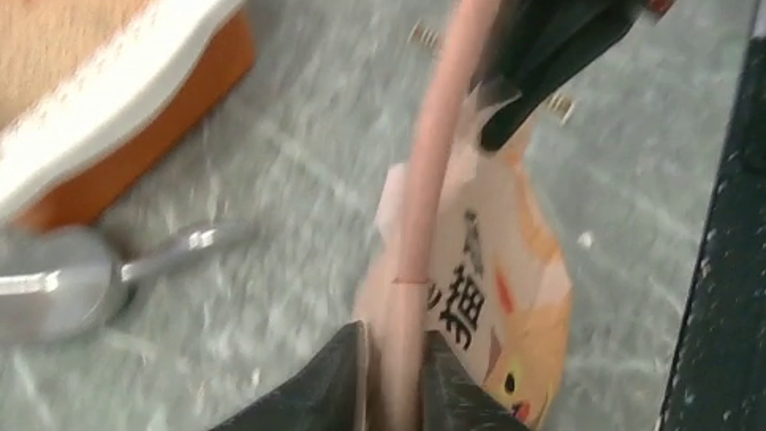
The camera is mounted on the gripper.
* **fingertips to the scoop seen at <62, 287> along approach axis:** 19.7 centimeters
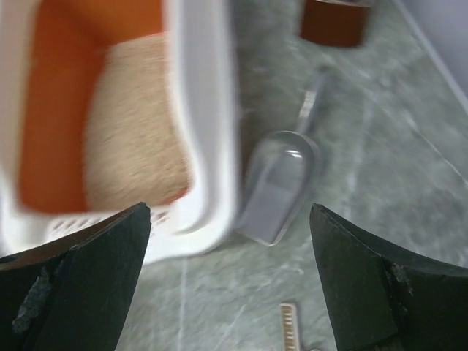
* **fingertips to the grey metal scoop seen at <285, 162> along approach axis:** 17.9 centimeters
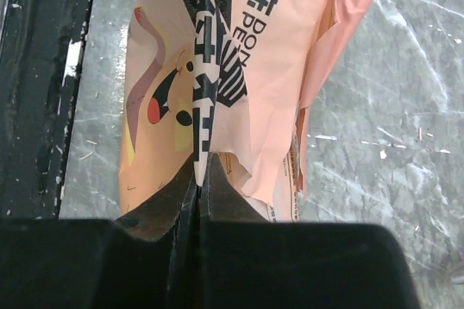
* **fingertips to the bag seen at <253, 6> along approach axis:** 6.0 centimeters
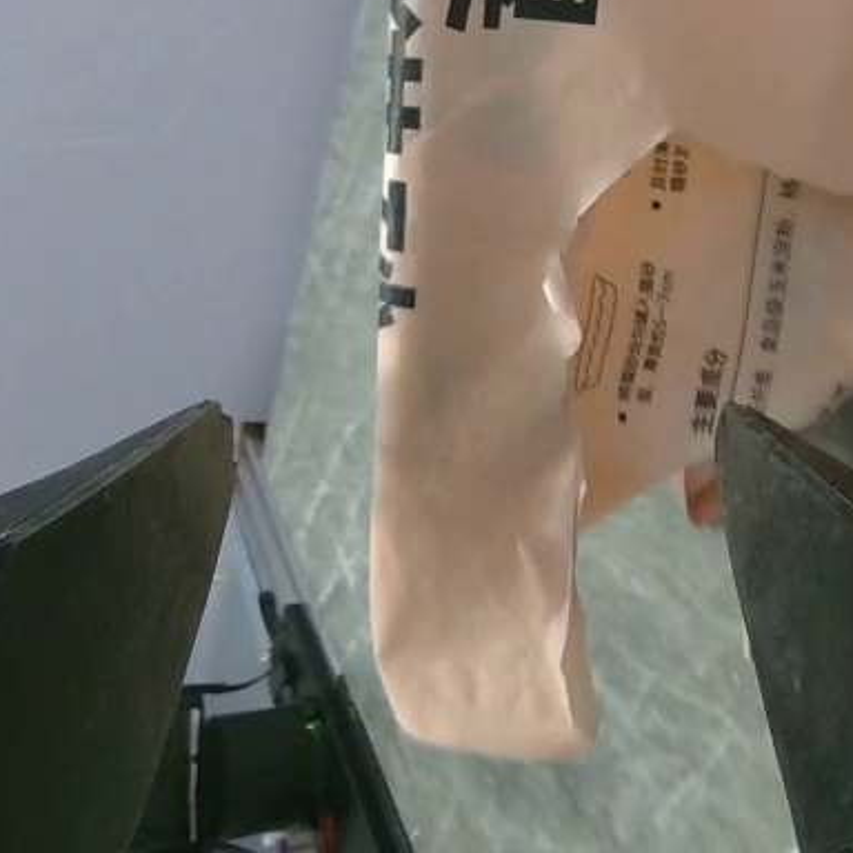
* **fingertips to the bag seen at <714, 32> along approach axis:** 4.8 centimeters
